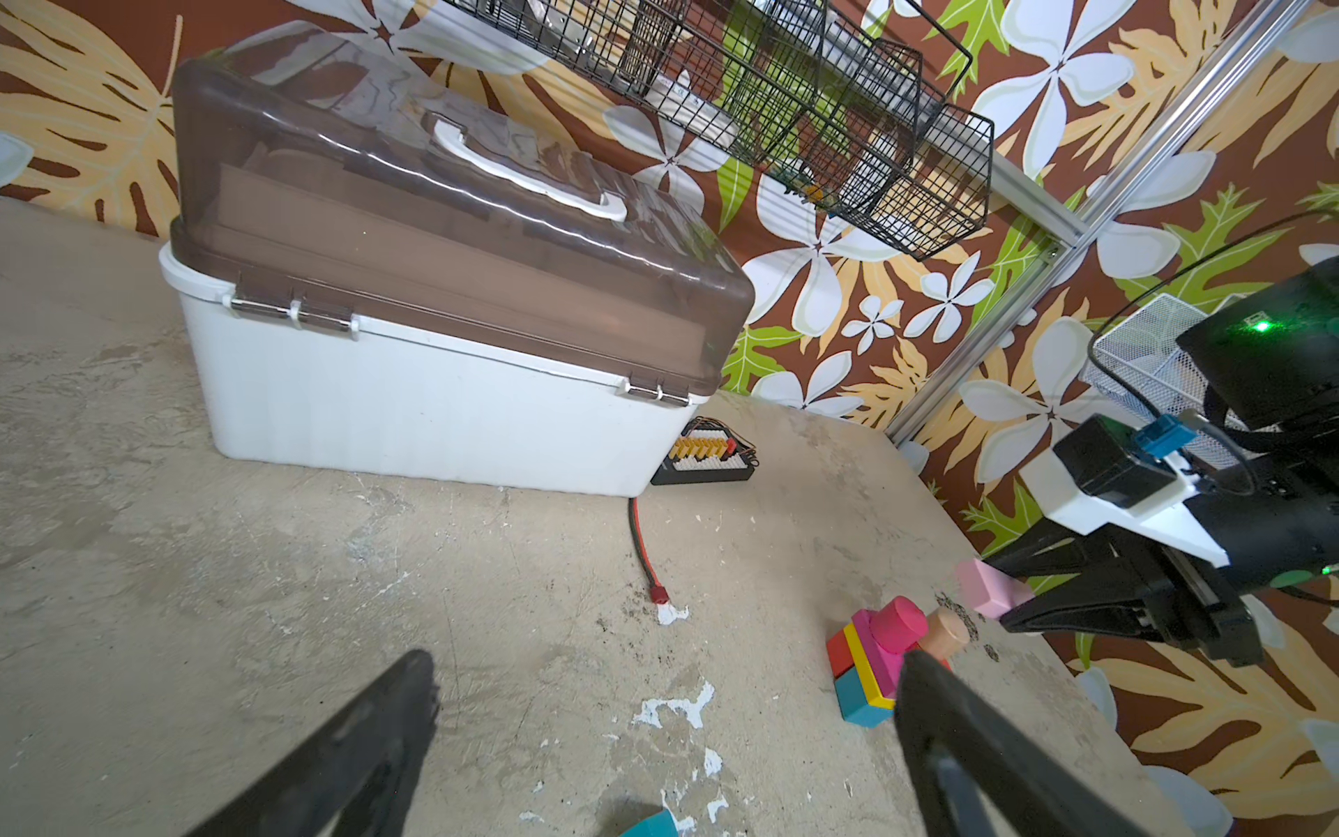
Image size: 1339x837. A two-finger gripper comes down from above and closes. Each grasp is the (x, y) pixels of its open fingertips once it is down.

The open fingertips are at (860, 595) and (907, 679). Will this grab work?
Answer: Yes

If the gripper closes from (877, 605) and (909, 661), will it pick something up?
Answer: Yes

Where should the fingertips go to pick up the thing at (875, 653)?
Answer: [[877, 601], [934, 677]]

